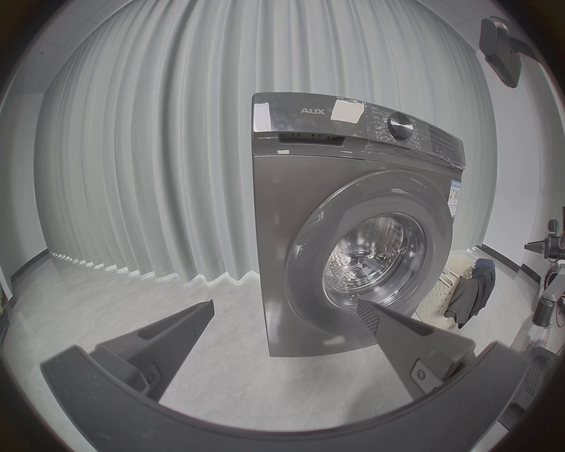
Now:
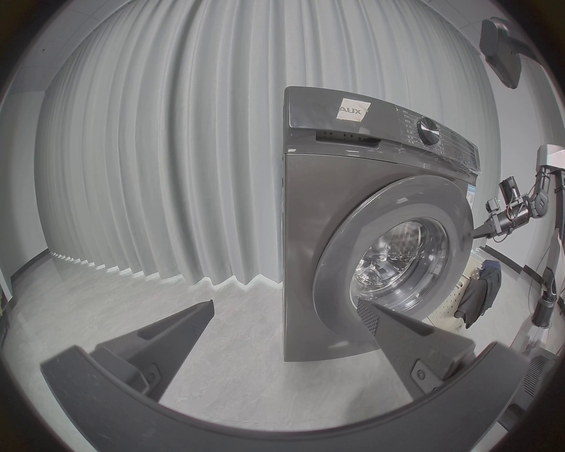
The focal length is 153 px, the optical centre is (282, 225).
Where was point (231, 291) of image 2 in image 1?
[223, 288]
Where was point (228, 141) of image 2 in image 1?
[217, 143]
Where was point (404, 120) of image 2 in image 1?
[372, 116]
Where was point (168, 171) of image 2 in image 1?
[161, 173]
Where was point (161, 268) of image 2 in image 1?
[156, 267]
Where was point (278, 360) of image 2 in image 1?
[264, 356]
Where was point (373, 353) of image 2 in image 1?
[359, 351]
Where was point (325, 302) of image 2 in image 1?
[298, 296]
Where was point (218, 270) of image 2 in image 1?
[211, 267]
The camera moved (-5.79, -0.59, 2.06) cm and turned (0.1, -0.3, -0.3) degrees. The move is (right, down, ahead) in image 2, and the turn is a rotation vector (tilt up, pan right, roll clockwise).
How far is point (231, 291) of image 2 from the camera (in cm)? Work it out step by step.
Same point in image 1: (223, 288)
Lens distortion: small
With the camera's turn undone = (223, 288) rotated by (-0.1, 0.3, 0.3) degrees = (224, 288)
Disparity in x = 224 - 231 = -7 px, too small to triangulate
Depth by eye ≈ 88.3 cm
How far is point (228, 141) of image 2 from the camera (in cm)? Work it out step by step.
Same point in image 1: (217, 143)
Lens distortion: too large to triangulate
Depth by eye ≈ 66.4 cm
